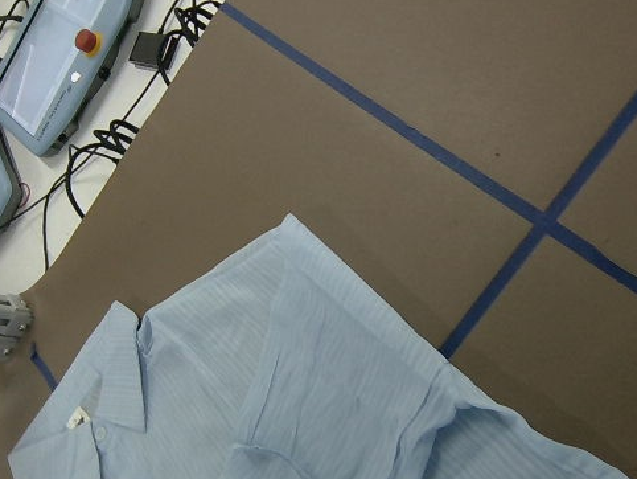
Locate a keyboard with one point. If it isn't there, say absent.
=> absent
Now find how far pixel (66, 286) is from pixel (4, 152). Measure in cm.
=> Just about 41.4 cm.
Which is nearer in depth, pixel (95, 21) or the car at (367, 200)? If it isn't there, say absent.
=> absent
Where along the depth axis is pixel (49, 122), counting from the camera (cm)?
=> Approximately 87.6 cm.
